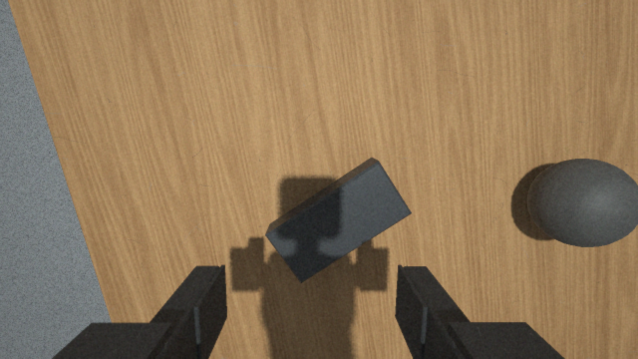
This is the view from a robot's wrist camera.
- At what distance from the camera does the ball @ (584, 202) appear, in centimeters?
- 17.7 cm
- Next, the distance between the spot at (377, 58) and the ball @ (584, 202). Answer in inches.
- 5.9 in
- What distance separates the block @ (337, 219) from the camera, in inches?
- 7.9 in
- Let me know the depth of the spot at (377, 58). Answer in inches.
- 8.2 in
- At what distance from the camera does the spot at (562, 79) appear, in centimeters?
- 21.4 cm
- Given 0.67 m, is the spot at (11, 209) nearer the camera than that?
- No
